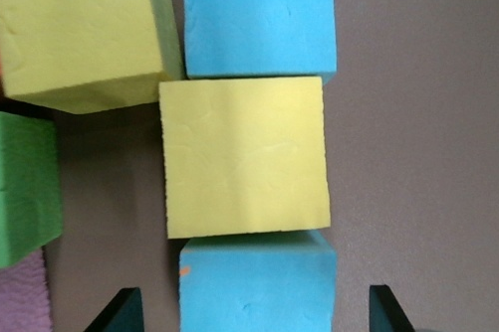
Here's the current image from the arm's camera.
Exceeds 4 inches in width: the yellow block at <243, 139>? -> no
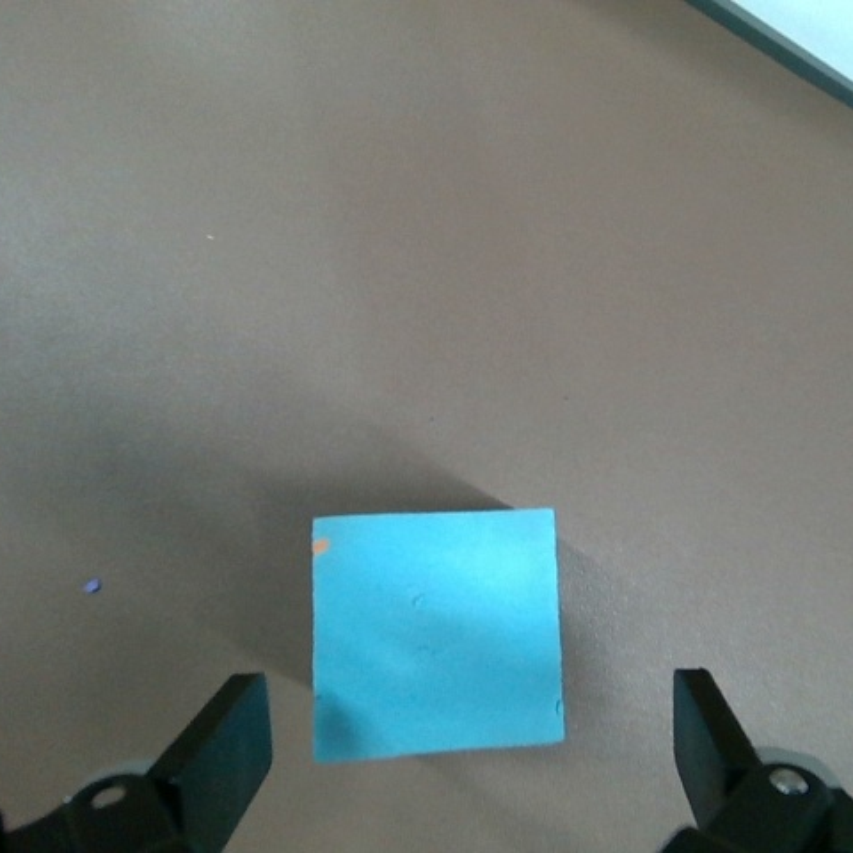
Exceeds 1.2 inches in width: the light blue block at <436, 608>? -> yes
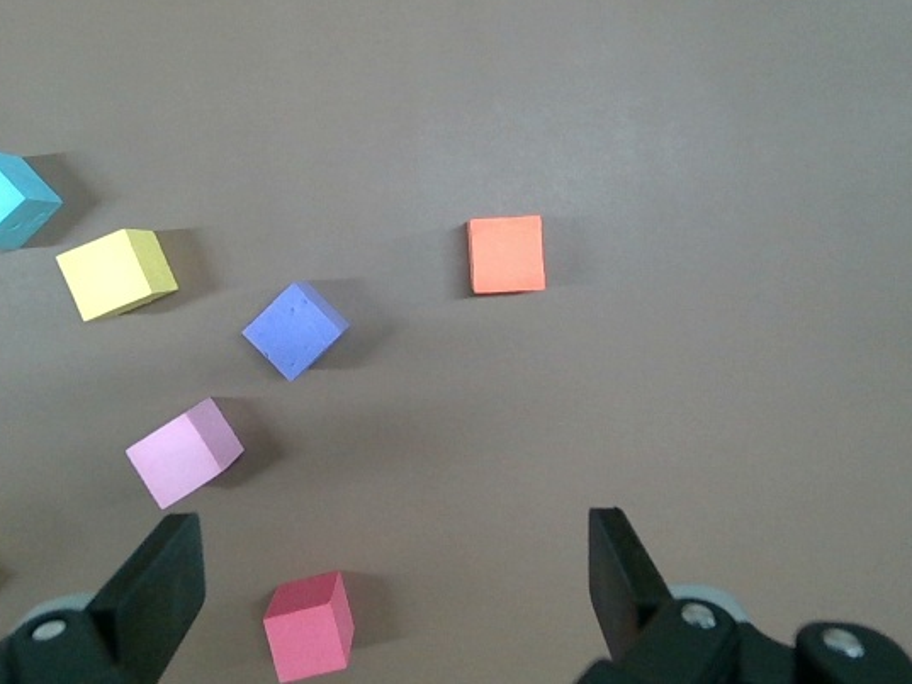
Exceeds 1 inch in width: the orange block at <506, 243>? -> yes
